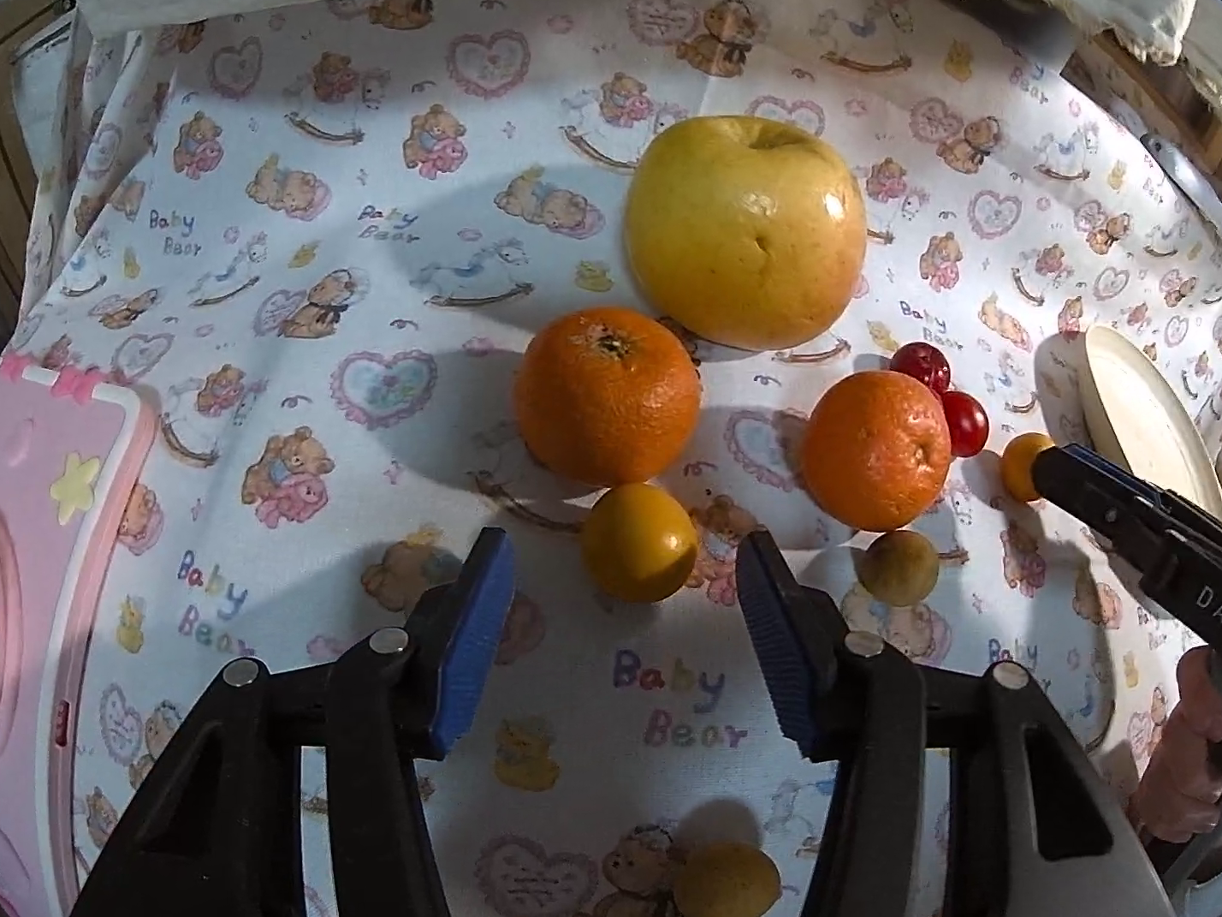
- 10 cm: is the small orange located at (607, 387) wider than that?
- no
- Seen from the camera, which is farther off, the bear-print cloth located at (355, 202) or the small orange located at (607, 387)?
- the bear-print cloth
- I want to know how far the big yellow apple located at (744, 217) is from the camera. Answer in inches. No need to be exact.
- 6 in
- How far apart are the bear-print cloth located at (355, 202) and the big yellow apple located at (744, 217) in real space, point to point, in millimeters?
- 178 mm
